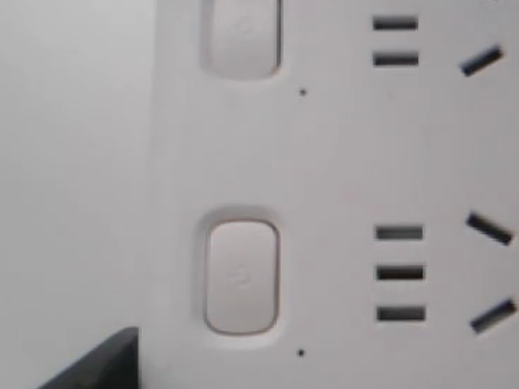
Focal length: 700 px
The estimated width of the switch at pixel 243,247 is 1.1 centimeters.
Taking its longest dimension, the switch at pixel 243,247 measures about 1.8 centimeters.
